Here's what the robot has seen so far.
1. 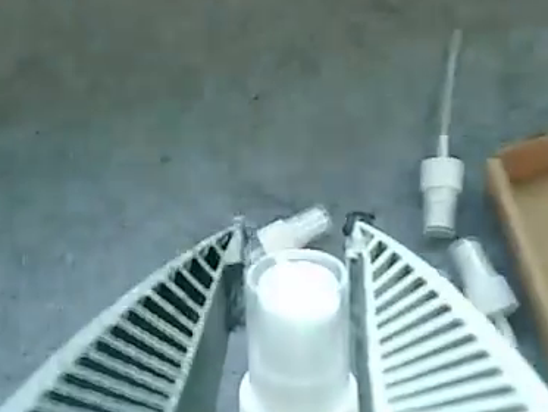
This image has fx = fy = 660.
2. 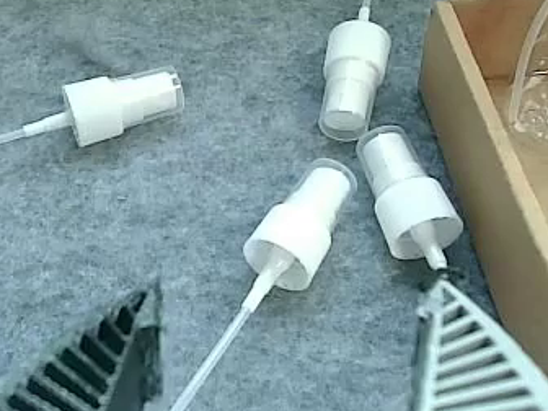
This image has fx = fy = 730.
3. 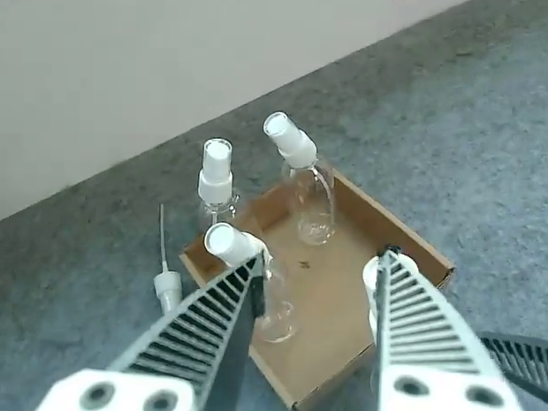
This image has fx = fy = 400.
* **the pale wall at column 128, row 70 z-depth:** 406 millimetres.
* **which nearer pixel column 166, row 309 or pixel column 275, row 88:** Pixel column 166, row 309.
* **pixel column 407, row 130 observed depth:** 427 millimetres.
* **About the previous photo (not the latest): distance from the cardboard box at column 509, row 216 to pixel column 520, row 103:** 73 millimetres.
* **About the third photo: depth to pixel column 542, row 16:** 512 millimetres.
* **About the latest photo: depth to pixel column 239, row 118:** 484 millimetres.
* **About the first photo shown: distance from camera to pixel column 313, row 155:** 400 millimetres.
